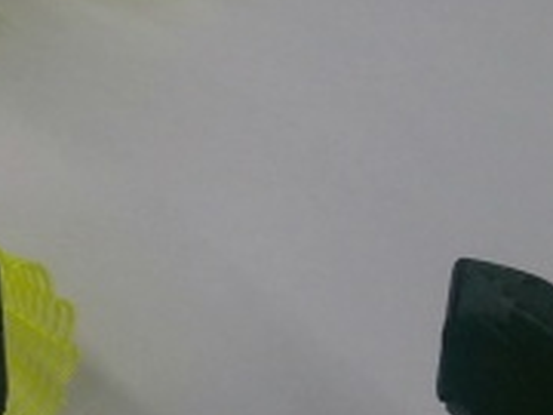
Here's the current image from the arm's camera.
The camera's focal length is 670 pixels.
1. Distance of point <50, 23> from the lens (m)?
0.236 meters
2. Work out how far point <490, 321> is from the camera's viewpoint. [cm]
9.2 centimeters
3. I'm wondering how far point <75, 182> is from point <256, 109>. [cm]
7.2 centimeters
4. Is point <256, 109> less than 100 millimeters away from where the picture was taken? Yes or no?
no
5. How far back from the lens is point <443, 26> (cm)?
30.2 centimeters
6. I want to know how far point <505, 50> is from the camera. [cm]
29.9 centimeters
